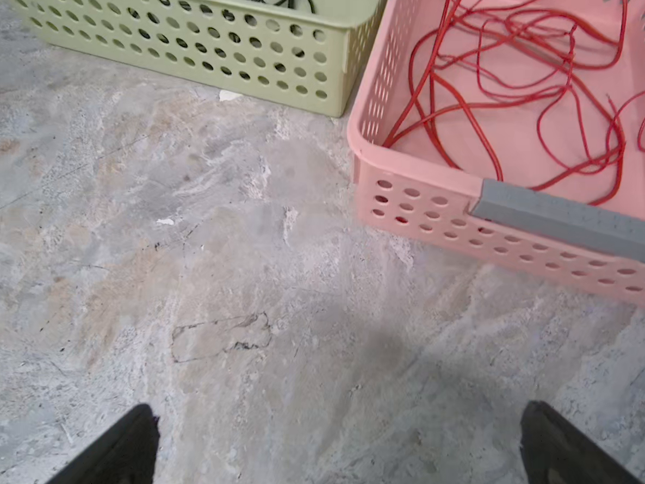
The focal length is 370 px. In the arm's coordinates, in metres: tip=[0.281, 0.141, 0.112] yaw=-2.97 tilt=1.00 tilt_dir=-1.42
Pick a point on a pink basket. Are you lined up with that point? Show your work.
Pink basket: pixel (423, 229)
Going straight down, the gripper lands at: (325, 439)
Gap right in the picture ≈ 0.058 m
Gap up in the picture ≈ 0.107 m
Picture right, in the arm's axes = (cos(yaw), sin(yaw)) = (cos(-2.97), sin(-2.97)) = (-0.985, -0.171)
Picture up, in the arm's axes = (-sin(yaw), cos(yaw)) = (0.171, -0.985)
Move = gap right · picture right + gap up · picture up = 0.058 · (-0.985, -0.171) + 0.107 · (0.171, -0.985) = (-0.039, -0.115) m
New position = tip + move = (0.281, 0.141) + (-0.039, -0.115) = (0.242, 0.026) m
Length of the move = √((-0.039)² + (-0.115)²) = 0.121 m
Lined up (within 0.02 m)? 0.121 ≥ 0.02, so no
